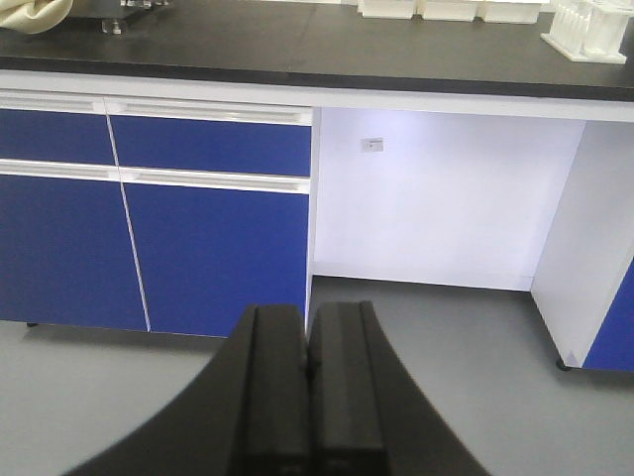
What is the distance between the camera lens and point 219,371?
3.35 inches

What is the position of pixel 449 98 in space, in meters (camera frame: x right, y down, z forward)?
(0.245, -0.201, 0.844)

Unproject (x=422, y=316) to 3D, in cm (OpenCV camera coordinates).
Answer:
(32.4, 28.1, 136.9)

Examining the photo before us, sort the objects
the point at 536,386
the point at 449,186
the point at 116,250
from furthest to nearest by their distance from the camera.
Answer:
1. the point at 449,186
2. the point at 536,386
3. the point at 116,250

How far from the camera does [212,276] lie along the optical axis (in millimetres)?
1116

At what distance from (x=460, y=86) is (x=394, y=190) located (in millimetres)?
527

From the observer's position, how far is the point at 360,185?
4.402 ft

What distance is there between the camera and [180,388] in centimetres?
117.9

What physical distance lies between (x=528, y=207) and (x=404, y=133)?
401 mm

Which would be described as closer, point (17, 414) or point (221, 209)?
point (221, 209)

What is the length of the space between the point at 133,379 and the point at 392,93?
899 mm

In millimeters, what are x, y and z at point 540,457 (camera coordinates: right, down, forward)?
(487, 504, 1028)

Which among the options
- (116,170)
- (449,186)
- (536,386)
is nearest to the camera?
(116,170)

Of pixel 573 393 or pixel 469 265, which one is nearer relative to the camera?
pixel 573 393

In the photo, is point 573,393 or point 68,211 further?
point 573,393

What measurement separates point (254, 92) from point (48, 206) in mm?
531

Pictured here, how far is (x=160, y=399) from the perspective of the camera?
1.153 m

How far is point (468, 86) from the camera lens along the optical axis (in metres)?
0.834

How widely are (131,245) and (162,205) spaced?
13.6 centimetres

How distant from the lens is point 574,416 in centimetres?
111.4

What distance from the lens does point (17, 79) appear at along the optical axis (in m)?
0.895

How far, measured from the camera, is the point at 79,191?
1030 mm

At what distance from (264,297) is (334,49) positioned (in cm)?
56.4
